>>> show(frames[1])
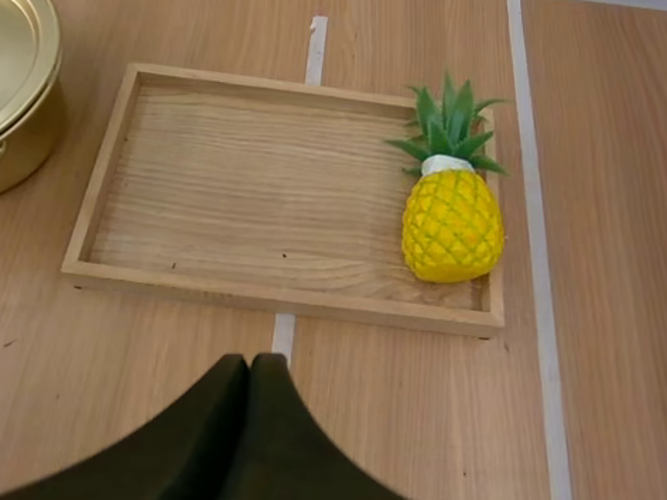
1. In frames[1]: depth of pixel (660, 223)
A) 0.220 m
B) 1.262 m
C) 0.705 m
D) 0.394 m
D)
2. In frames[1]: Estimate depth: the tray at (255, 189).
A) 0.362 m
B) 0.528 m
A)
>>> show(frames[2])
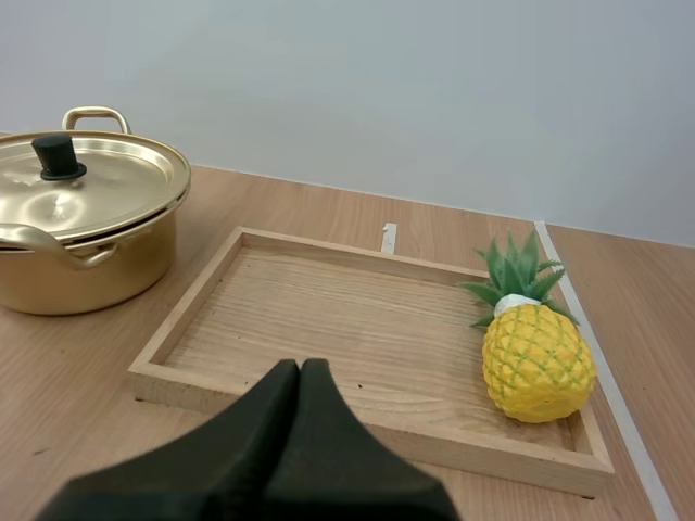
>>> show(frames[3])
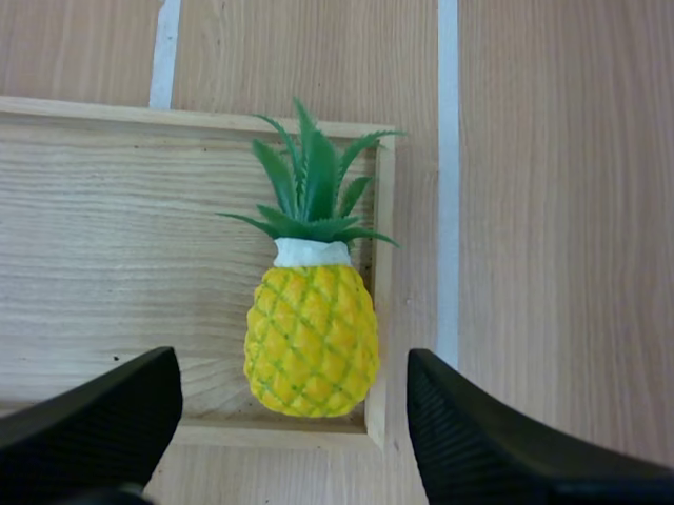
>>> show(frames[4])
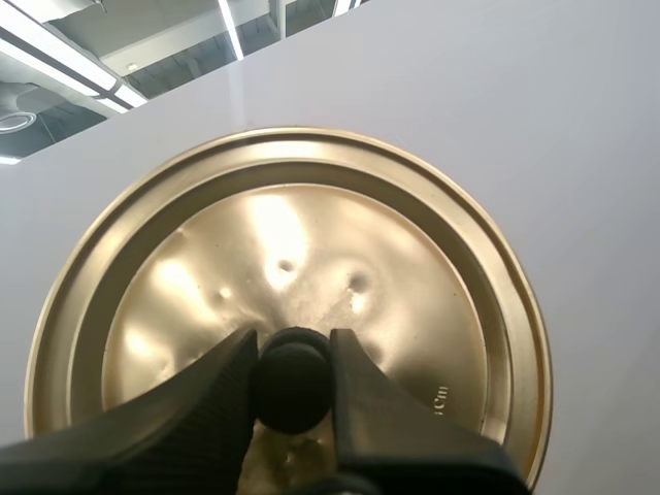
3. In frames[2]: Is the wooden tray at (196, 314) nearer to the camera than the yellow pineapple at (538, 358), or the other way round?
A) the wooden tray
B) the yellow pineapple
B)
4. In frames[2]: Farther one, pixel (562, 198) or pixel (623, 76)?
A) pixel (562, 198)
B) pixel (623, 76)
A)
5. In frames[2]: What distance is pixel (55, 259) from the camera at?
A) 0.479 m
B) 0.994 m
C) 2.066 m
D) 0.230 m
D)
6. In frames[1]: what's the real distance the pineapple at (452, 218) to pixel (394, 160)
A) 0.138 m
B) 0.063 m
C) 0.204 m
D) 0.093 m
D)
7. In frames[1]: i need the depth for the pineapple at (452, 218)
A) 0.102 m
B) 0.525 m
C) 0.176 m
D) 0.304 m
D)
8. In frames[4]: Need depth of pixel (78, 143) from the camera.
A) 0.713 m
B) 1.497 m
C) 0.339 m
C)
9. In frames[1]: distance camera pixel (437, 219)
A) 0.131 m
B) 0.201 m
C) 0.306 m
C)
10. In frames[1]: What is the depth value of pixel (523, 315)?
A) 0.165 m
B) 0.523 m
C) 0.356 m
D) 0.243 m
C)
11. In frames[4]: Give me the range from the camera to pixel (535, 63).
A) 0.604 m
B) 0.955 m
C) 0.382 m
C)
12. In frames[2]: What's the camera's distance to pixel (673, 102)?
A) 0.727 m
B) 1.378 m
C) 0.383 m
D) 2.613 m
C)
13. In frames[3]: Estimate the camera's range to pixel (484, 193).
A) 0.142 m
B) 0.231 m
B)
